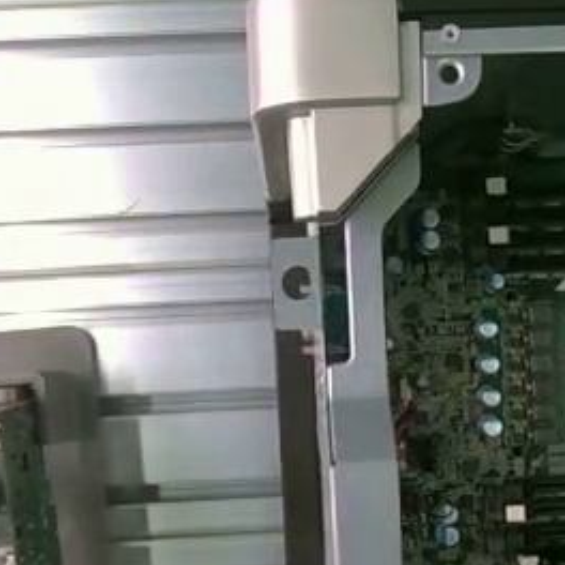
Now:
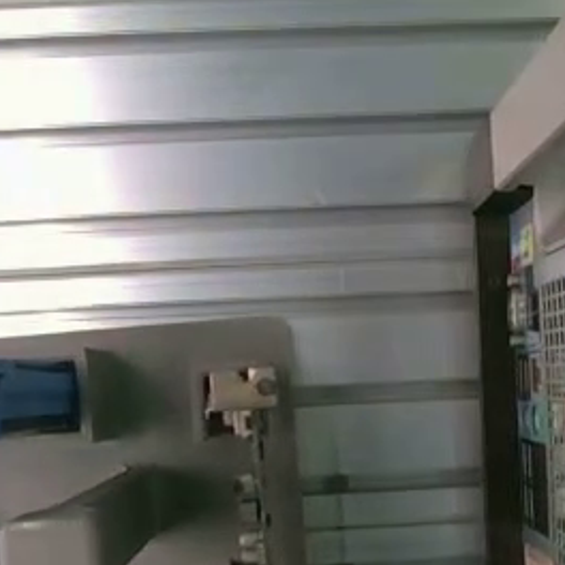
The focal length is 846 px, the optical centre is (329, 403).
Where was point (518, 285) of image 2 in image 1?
hidden
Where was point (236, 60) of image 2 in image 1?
[39, 70]
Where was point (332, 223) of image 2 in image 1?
[137, 232]
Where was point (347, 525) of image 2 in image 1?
[155, 535]
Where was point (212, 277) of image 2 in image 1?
[17, 286]
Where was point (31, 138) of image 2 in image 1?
out of view
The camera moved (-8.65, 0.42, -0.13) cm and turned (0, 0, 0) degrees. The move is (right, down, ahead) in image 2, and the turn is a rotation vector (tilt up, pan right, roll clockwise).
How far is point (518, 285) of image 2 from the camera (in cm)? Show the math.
Same point in image 1: hidden, so can't triangulate
Depth ≈ 34.5 cm
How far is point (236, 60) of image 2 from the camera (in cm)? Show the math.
Same point in image 1: (39, 70)
Lens distortion: small
With the camera's turn undone = (39, 70) rotated by (0, 0, 0) degrees = (39, 70)
Shift in x = 39 - 236 = -197 px
Pixels from centre = 39 - 329 = -290 px
Depth = (focal length * move right - pixels from centre * move ahead) / shift = (846 * (-8.65) - (-290) * (-0.13)) / (-197) = (-7317.9 - 37.7) / (-197) = -7355.6 / (-197) = 37.3 cm
